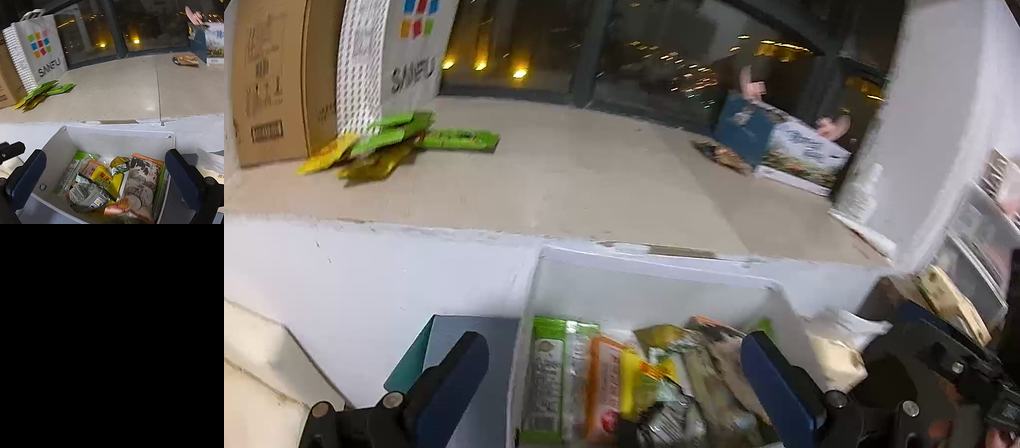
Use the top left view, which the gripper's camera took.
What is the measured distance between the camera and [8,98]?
595 millimetres

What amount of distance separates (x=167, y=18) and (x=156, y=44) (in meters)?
0.161

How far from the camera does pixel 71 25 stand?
2.345ft

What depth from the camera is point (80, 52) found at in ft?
2.671

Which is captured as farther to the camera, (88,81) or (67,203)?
(88,81)

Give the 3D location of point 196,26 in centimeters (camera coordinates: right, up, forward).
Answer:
(34.6, 34.0, 42.5)

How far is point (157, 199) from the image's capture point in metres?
0.193

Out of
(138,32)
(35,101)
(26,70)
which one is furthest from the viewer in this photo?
(138,32)

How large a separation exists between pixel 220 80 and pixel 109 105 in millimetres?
352

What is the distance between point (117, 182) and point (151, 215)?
142mm

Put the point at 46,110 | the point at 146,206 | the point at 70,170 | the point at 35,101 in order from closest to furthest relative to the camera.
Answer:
the point at 146,206
the point at 70,170
the point at 46,110
the point at 35,101

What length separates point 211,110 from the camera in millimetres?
257

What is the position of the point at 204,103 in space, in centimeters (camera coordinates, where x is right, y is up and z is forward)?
(21.4, 1.9, 28.2)

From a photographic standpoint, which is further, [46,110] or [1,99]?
[1,99]

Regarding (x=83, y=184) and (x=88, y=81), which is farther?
(x=88, y=81)

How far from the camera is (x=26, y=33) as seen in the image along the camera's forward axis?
1.755 feet

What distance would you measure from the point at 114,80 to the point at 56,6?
59.3 centimetres

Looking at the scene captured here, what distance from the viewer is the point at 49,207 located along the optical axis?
281mm

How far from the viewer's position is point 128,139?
306 millimetres

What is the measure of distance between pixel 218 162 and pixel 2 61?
824 millimetres

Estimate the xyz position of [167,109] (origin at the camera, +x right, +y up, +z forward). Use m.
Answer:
(0.124, 0.006, 0.304)

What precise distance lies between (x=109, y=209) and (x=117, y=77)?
0.454m

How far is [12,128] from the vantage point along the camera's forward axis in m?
0.484
